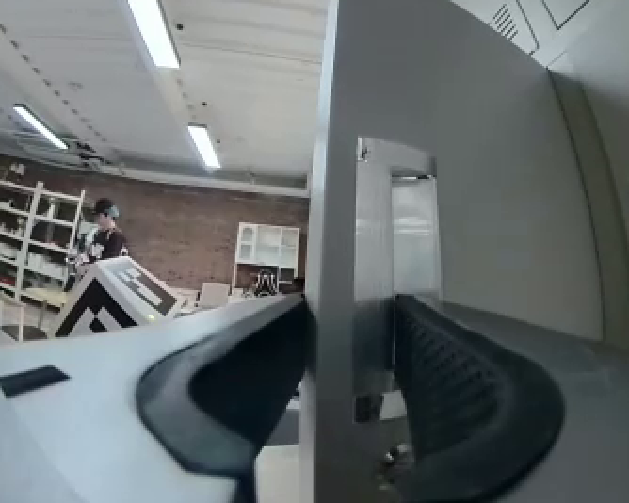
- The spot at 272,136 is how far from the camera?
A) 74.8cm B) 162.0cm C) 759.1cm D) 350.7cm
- D) 350.7cm
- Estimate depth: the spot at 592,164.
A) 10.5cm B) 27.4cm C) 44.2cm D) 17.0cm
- D) 17.0cm
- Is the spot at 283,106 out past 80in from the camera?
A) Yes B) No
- A) Yes
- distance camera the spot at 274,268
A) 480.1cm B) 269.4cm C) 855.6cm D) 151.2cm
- A) 480.1cm
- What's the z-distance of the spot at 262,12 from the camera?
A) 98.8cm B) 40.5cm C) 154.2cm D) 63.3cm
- C) 154.2cm
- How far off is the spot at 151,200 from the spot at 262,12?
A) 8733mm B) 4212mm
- B) 4212mm
